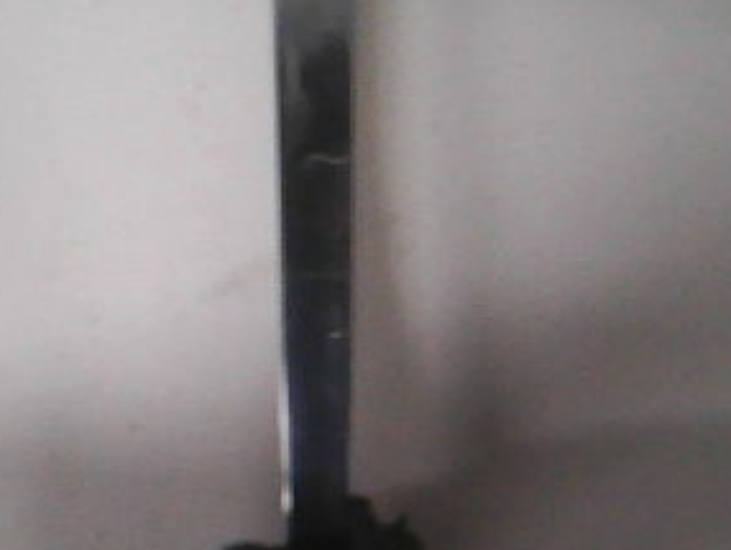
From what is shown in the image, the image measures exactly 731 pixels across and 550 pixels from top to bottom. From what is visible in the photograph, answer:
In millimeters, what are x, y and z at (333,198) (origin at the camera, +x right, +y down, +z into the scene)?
(-3, -7, 120)

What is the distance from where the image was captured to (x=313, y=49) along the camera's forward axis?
0.391ft

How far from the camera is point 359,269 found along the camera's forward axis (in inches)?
4.90

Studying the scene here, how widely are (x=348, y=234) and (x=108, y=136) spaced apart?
0.027 m

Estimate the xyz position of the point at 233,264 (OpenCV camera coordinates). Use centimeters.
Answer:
(-1.3, -0.1, 12.6)

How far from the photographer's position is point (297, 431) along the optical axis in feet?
0.401

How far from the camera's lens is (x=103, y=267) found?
0.128 meters

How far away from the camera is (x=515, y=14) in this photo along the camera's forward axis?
12.0cm

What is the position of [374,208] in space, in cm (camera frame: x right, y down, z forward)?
(0.1, -0.7, 12.4)

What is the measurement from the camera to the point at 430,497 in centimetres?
12.6

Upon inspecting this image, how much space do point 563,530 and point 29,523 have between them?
56 mm

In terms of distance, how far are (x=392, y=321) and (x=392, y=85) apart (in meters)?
0.023

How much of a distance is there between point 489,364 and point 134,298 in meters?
0.037

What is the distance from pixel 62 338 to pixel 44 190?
0.015 m

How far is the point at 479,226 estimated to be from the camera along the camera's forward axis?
123 mm

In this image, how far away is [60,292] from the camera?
129 millimetres

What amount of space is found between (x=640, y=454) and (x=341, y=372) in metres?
0.030

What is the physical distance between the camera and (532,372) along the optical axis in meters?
0.124
